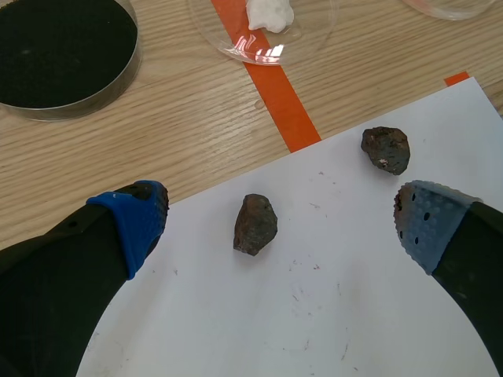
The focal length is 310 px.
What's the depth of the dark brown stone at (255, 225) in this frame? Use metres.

0.134

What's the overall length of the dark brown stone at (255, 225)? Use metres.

0.027

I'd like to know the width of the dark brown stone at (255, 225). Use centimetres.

1.9

